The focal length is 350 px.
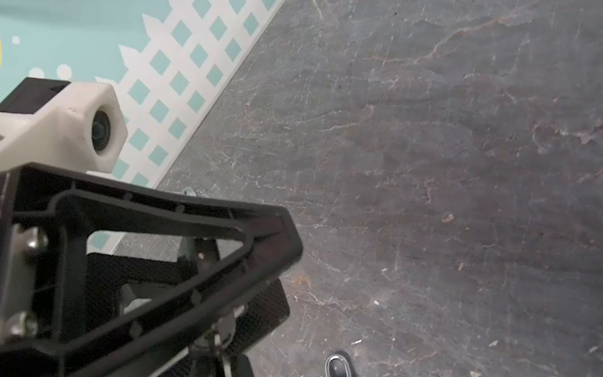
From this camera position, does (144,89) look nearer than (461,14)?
No

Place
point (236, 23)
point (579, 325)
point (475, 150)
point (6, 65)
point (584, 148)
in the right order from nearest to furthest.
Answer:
1. point (579, 325)
2. point (584, 148)
3. point (475, 150)
4. point (6, 65)
5. point (236, 23)

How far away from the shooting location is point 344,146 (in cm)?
41.2

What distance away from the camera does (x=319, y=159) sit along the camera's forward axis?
41.9 centimetres

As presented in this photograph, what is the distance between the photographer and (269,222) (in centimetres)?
9.8

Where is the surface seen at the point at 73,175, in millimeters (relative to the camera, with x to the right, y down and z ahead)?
(-65, -3, 86)

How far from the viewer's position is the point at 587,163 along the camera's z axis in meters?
0.311

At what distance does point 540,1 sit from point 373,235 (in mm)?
268

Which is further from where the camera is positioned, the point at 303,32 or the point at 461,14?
the point at 303,32

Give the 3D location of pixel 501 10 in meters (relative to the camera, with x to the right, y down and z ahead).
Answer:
(0.197, -0.171, 0.408)

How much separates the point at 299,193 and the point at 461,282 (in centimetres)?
17.3

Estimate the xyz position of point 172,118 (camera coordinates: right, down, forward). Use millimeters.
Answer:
(-238, -122, 600)

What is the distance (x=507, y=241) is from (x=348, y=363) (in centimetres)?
15.1

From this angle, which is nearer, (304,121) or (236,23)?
(304,121)

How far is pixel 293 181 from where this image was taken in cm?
41.9

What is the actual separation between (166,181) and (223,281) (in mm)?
486

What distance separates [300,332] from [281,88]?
0.316m

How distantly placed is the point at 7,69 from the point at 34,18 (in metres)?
0.074

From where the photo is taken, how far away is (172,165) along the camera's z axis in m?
0.553

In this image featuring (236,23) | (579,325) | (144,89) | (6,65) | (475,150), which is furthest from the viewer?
(236,23)

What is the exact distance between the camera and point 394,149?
0.384 m

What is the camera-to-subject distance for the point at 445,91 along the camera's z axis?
39.1 cm

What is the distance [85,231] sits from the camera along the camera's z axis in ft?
0.293
